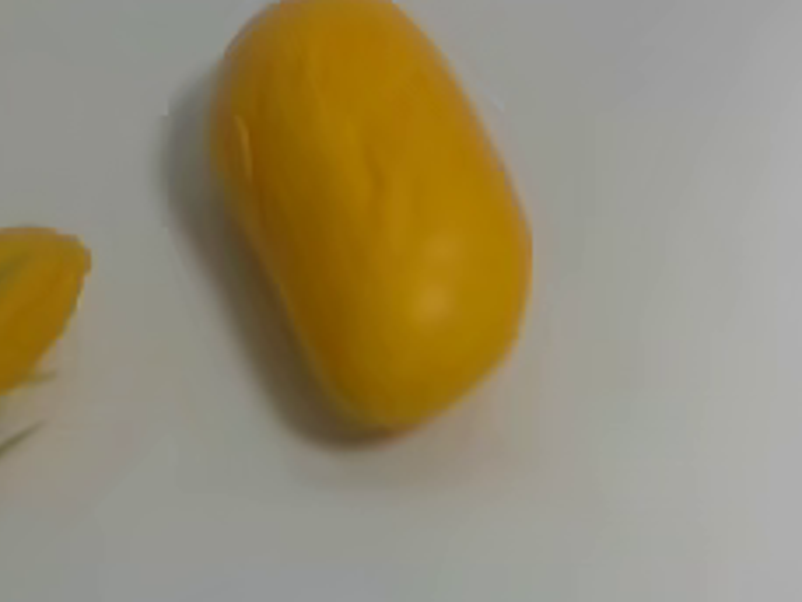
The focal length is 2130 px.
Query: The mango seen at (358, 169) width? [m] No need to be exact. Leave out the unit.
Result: 0.06
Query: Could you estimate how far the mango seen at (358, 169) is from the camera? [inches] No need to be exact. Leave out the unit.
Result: 18
